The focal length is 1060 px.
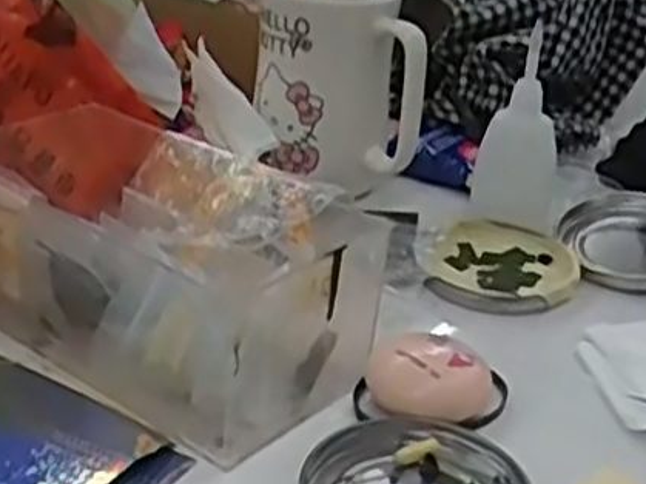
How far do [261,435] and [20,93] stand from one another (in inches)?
7.60

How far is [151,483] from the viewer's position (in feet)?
1.221

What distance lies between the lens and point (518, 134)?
1.853ft

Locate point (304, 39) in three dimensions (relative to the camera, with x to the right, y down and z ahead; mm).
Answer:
(-9, -104, 544)

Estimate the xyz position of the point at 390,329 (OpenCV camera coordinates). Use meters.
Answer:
(0.031, 0.040, 0.480)

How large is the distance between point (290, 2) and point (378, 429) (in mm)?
239

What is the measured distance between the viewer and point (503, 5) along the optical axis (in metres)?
0.647

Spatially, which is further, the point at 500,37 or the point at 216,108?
the point at 500,37

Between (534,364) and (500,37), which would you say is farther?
(500,37)

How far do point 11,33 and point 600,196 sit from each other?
317 millimetres

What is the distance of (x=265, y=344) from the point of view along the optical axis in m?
0.380

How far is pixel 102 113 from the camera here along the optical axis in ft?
1.642

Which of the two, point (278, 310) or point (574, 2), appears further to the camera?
point (574, 2)

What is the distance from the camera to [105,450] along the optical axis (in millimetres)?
378

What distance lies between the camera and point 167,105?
1.775ft

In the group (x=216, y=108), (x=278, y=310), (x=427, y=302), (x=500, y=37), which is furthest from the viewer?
(x=500, y=37)

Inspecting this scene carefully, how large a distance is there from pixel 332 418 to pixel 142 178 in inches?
5.60

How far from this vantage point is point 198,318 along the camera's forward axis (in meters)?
0.360

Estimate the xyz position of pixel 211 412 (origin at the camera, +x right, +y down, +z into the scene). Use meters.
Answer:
(-0.039, 0.060, 0.375)

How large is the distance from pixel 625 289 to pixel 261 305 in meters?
0.229

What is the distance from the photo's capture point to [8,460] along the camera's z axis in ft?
1.216

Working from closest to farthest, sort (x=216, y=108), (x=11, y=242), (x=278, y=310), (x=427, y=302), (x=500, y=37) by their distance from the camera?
(x=278, y=310) < (x=11, y=242) < (x=427, y=302) < (x=216, y=108) < (x=500, y=37)

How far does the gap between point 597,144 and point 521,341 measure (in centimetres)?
24.9
